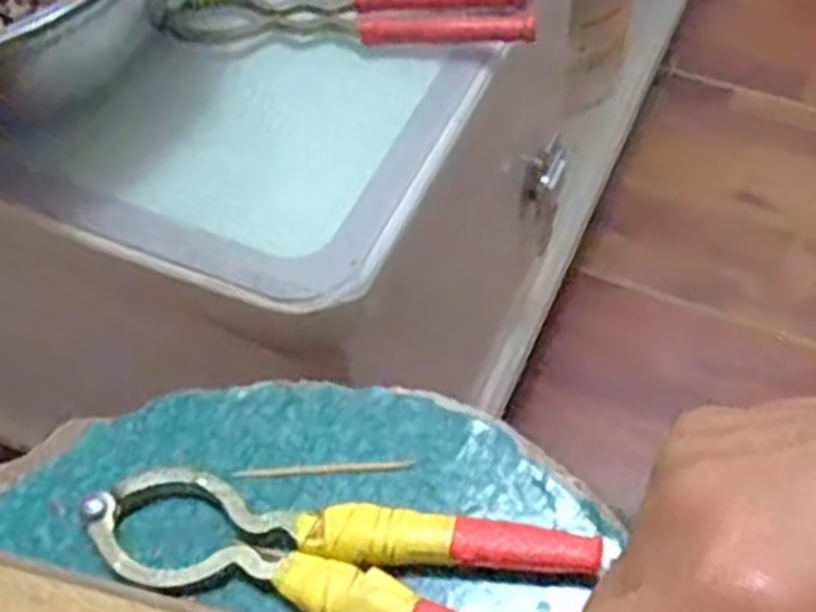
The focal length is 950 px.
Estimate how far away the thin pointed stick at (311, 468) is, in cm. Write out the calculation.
Edge pixels: (231, 474), (414, 465)
Actual span ≈ 6.1 cm
Span in the image = √((414 − 231)² + (474 − 465)²) = 183 px
Depth = focal length × actual span ÷ span in the image = 950 × 6.1 ÷ 183 = 31.7 cm
